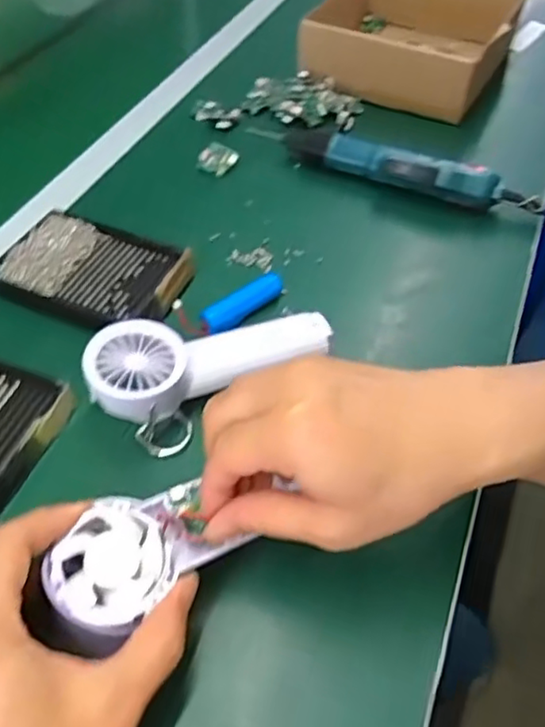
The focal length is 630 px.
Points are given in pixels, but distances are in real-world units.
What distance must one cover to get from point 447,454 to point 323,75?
1.713ft

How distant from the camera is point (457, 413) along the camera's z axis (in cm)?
29.4

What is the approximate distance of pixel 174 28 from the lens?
161.9 cm

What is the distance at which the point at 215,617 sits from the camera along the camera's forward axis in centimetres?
35.4

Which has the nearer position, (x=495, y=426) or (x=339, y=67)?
(x=495, y=426)

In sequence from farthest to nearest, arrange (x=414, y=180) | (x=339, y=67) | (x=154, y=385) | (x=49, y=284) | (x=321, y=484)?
(x=339, y=67), (x=414, y=180), (x=49, y=284), (x=154, y=385), (x=321, y=484)

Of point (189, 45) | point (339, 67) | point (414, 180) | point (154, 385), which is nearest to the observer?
point (154, 385)

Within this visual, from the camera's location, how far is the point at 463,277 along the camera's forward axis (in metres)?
0.571

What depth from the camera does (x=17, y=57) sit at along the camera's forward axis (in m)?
1.538

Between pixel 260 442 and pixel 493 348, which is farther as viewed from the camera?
pixel 493 348

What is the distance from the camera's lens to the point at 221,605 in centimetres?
35.7

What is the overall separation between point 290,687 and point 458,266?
372 millimetres

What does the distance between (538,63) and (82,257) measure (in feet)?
2.003

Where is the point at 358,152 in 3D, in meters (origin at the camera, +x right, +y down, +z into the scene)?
(0.079, -0.198, 0.579)

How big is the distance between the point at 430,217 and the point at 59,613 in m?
0.436

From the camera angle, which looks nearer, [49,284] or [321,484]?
[321,484]

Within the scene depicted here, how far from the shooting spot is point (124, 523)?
1.078ft

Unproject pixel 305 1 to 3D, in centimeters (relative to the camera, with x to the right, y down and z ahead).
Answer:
(4.9, -55.6, 92.5)

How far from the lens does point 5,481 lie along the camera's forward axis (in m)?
0.376

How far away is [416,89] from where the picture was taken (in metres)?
0.640

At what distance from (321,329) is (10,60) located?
1.483 meters

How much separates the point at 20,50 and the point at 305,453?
1.639 m

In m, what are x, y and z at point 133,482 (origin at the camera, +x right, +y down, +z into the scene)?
(-0.098, 0.081, 0.449)
